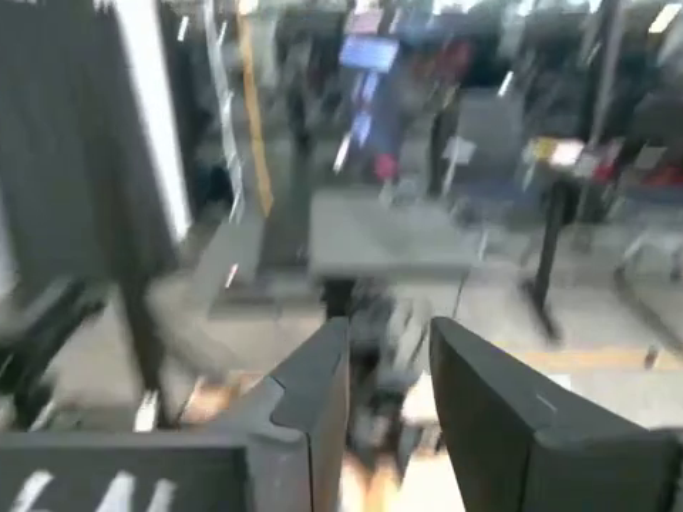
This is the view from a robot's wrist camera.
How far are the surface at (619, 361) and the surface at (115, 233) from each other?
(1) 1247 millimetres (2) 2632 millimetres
(2)
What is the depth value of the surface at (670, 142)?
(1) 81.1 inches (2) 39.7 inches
(1)
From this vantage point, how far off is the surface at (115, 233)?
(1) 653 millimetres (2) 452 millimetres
(1)
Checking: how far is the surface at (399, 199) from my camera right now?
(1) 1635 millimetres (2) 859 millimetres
(1)
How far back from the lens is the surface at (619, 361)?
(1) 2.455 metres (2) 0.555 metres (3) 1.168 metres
(1)
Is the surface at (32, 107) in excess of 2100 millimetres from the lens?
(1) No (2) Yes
(2)
